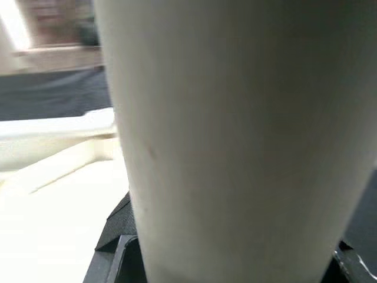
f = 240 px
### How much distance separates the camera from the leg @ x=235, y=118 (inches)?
Roughly 1.7 in.

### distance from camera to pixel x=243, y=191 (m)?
Roughly 0.048 m.

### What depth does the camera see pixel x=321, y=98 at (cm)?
Roughly 4.2 cm.

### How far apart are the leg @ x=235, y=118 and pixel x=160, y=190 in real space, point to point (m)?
Roughly 0.024 m.

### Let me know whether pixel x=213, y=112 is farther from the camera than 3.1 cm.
Yes.

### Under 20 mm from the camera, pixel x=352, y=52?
No.

